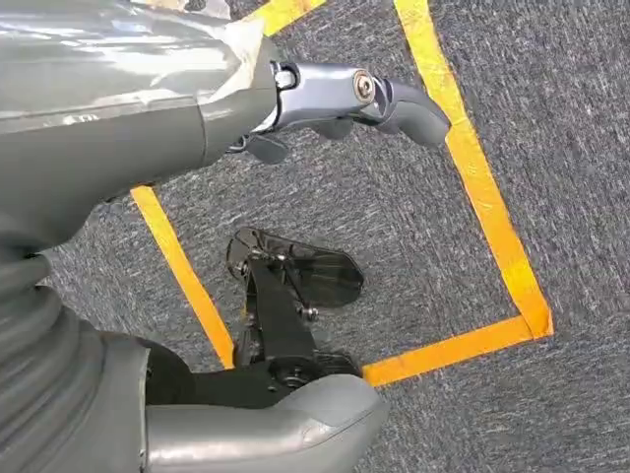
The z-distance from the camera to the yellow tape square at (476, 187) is 0.227 m.
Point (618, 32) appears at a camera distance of 0.188 m.
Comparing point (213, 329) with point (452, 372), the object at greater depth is point (213, 329).
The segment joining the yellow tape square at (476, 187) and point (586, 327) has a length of 0.104 m.
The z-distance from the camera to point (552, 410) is 0.249 m.
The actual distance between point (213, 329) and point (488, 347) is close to 0.189 m.
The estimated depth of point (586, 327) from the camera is 0.229 m.
